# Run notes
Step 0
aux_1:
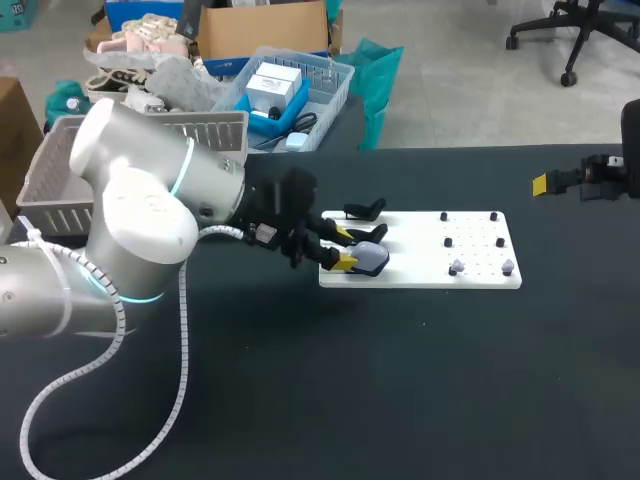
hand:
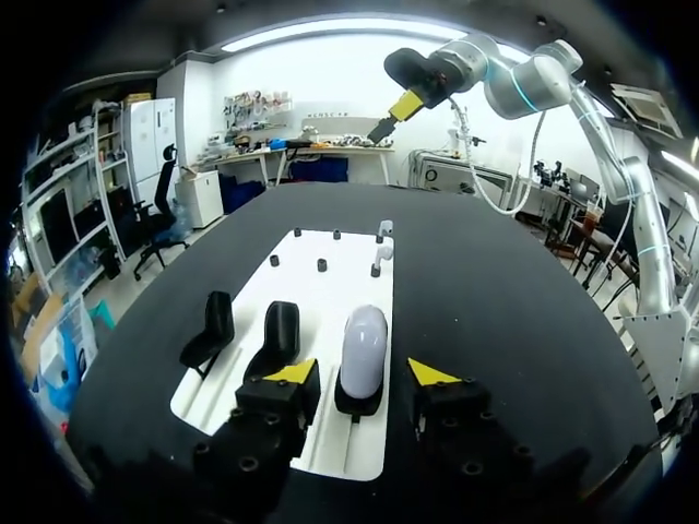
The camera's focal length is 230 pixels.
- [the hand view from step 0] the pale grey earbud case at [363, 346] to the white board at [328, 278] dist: 6 inches.
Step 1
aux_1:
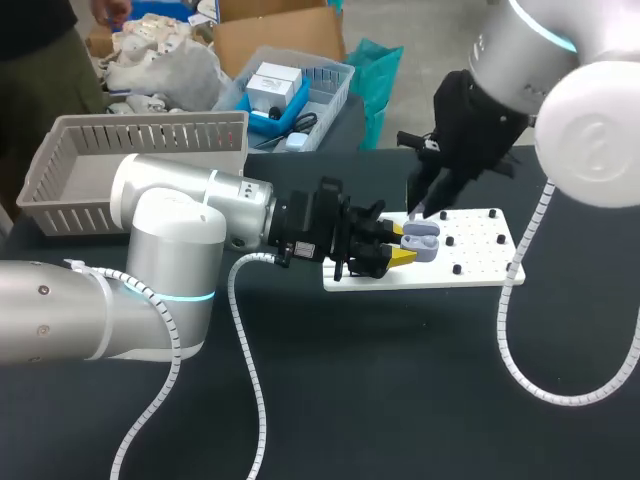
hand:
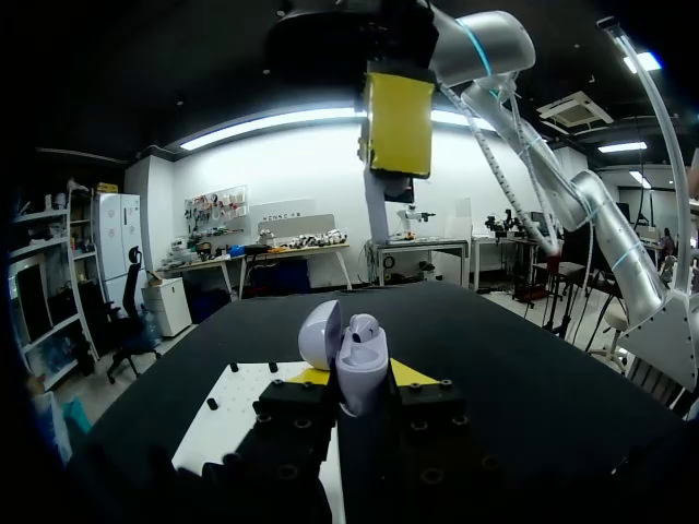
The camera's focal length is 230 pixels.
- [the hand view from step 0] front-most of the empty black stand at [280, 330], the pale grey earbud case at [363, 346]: The pale grey earbud case.
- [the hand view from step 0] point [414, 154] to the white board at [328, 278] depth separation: 80 inches.
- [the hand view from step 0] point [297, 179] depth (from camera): 102 inches.
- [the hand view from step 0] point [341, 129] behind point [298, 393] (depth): 95 inches.
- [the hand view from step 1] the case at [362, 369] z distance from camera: 4 inches.
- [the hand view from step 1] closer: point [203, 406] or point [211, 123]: Point [203, 406].
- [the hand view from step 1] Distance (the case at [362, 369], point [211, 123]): 142 inches.
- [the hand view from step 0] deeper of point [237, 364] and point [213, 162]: Point [213, 162].
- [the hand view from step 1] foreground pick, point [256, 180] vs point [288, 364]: Point [288, 364].
